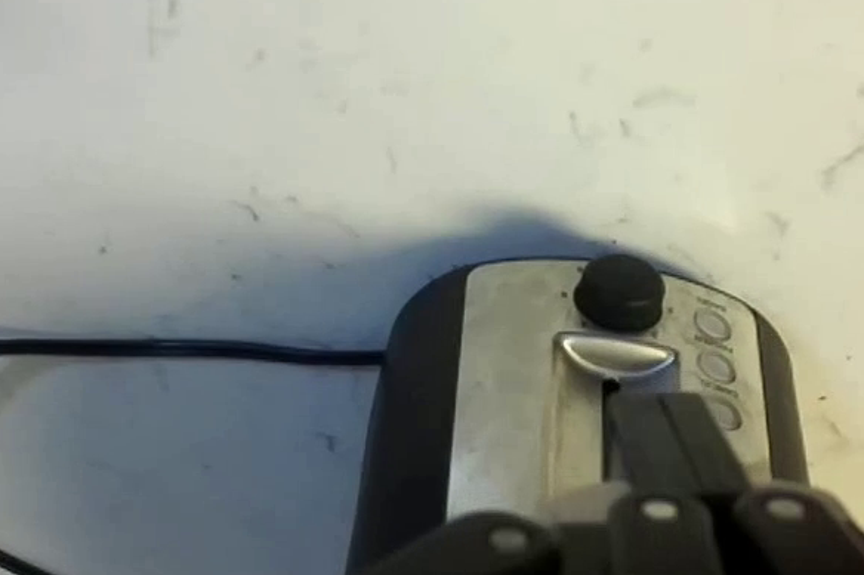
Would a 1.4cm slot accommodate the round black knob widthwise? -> No.
